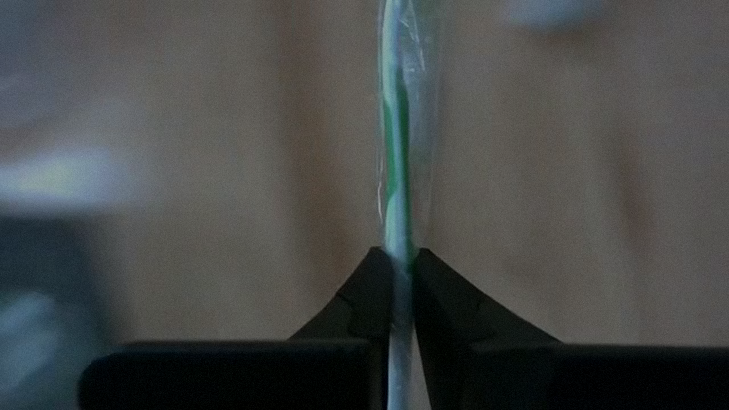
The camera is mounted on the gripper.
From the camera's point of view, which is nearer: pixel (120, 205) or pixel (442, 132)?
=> Pixel (442, 132)
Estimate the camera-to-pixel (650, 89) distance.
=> 7.1 in
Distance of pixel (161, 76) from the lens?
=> 8.7 in
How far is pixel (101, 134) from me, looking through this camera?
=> 9.0 in
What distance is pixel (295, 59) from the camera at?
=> 8.2 in
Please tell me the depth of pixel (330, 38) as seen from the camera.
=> 8.1 in
